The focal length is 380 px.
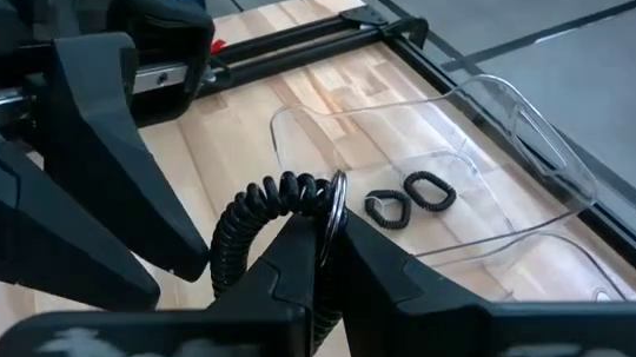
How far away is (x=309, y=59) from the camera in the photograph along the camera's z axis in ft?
1.887

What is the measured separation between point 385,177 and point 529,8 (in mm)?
2511

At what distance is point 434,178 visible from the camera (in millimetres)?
444

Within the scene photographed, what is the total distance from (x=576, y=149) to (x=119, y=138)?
1.972m

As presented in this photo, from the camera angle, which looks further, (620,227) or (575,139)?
(575,139)

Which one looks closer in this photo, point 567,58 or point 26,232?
point 26,232

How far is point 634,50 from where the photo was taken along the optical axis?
7.056 feet

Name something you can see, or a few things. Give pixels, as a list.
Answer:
- black coil tie [272,207]

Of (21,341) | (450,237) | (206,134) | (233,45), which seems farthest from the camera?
(233,45)

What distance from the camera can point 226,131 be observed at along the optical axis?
487 millimetres

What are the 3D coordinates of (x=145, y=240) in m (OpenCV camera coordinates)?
(-0.049, 0.018, 0.105)

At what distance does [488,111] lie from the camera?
51.2cm

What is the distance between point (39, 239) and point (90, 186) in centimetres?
3.3

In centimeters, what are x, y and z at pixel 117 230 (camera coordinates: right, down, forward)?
(-6.0, 1.6, 11.1)

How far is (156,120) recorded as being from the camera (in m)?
0.185

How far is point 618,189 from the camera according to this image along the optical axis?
5.159 ft

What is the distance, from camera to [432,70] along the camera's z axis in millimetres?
563

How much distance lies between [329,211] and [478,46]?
91.73 inches
